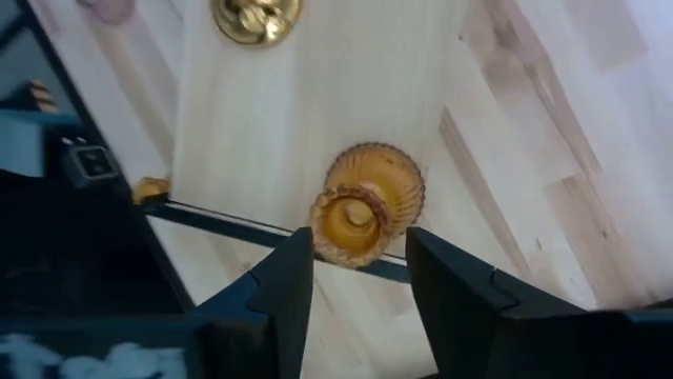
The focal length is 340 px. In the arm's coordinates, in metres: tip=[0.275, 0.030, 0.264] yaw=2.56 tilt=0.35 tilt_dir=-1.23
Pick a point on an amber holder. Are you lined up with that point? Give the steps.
Amber holder: at (363, 205)
Spot straight below the gripper: (388, 214)
Error right in the image ≈ -0.012 m
Error up in the image ≈ 0.003 m
Image right, in the arm's axes = (cos(yaw), sin(yaw)) = (cos(2.56), sin(2.56)) = (-0.836, 0.549)
Image up, in the arm's axes = (-sin(yaw), cos(yaw)) = (-0.549, -0.836)
Move = error right × image right + error up × image up = -0.012 × (-0.836, 0.549) + 0.003 × (-0.549, -0.836) = (0.008, -0.009) m
Target = tip + move = (0.275, 0.030) + (0.008, -0.009) = (0.283, 0.021) m
Distance to move = √(0.008² + (-0.009)²) = 0.012 m
Lined up (within 0.02 m)? 0.012 < 0.02, so yes
